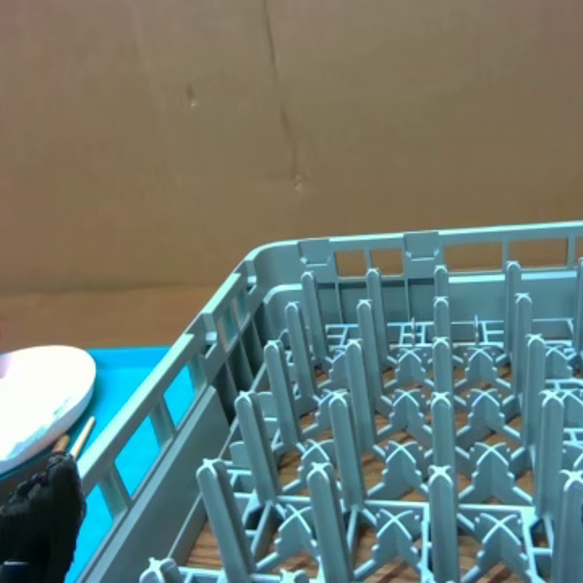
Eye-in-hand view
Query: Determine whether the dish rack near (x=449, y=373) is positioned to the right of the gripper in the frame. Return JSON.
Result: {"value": true}
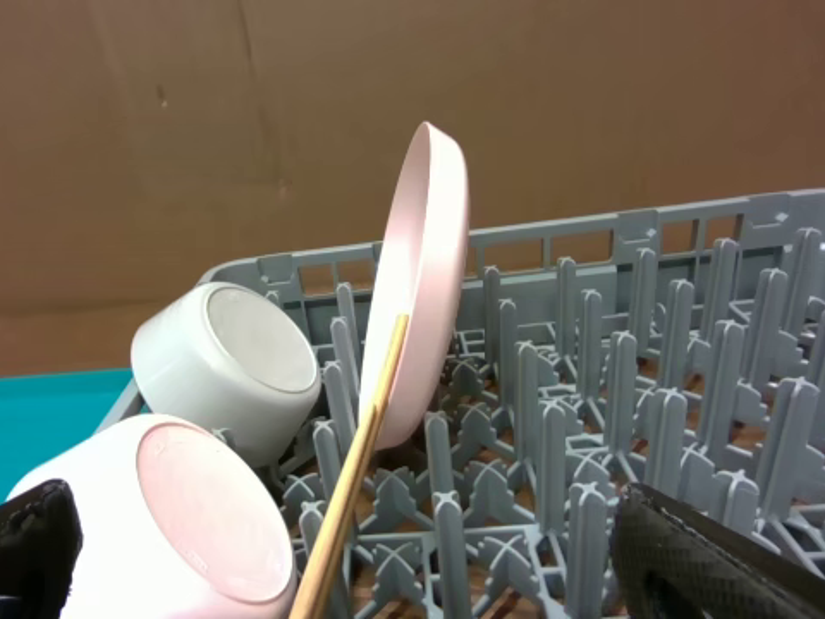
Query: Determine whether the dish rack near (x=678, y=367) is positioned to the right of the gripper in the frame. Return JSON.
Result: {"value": true}
